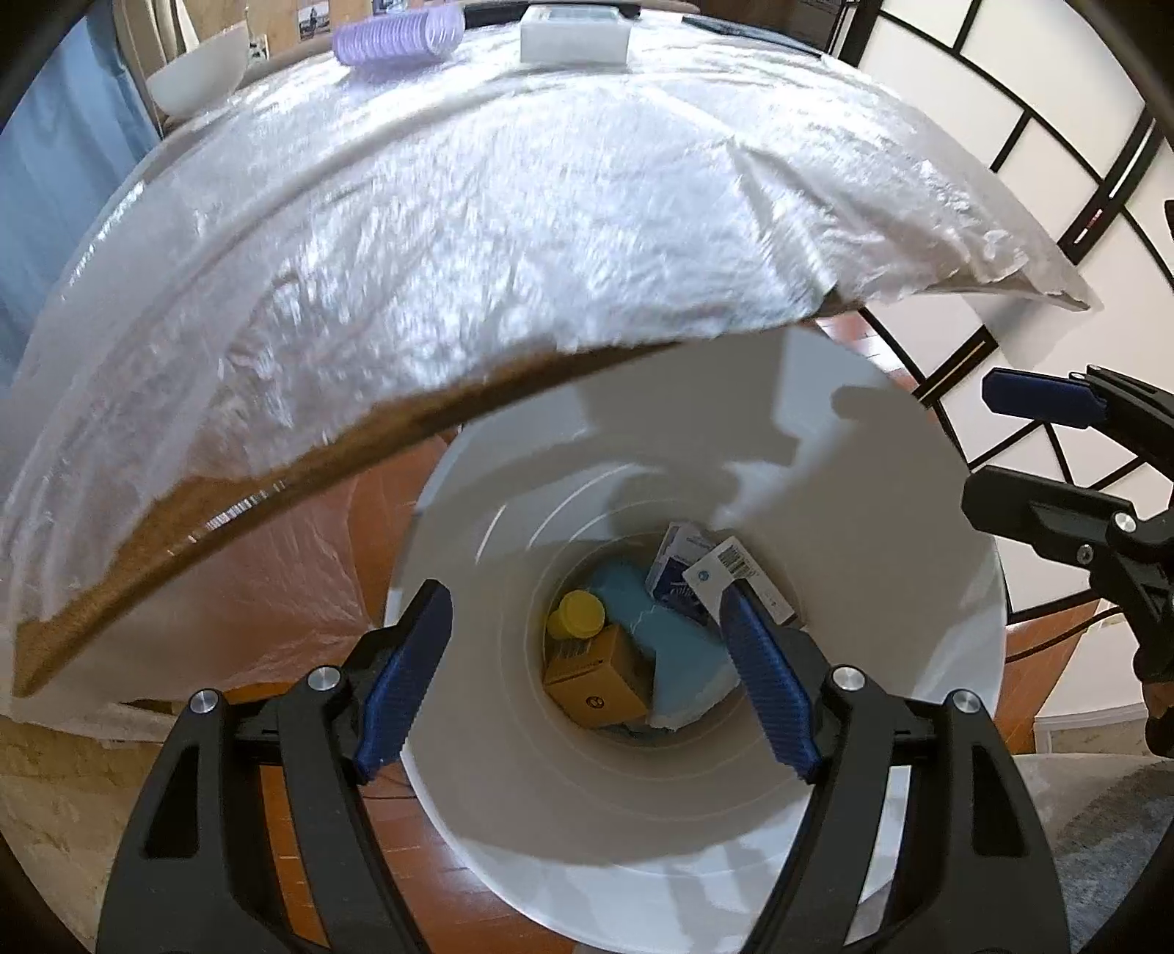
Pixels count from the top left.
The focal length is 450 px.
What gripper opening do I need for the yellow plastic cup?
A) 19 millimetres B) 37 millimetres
B)
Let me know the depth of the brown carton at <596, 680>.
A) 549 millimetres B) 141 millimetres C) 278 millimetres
C)
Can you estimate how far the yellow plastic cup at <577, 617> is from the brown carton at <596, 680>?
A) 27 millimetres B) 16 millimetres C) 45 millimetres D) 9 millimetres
C)
